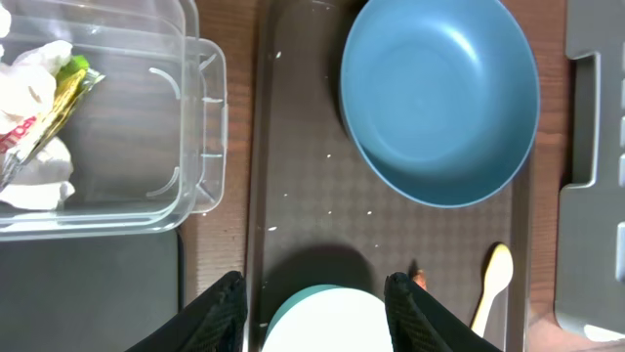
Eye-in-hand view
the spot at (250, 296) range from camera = 0.272 m.
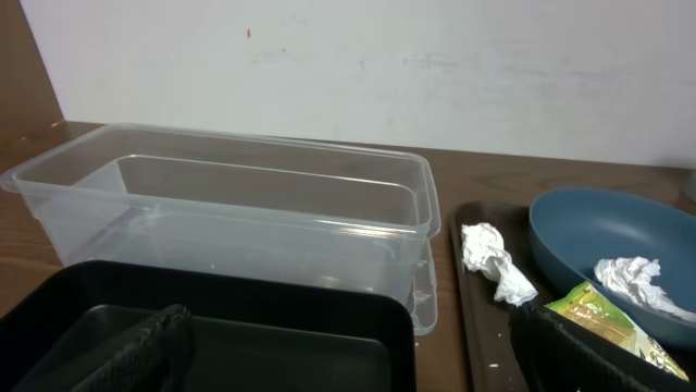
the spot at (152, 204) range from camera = 0.248 m.
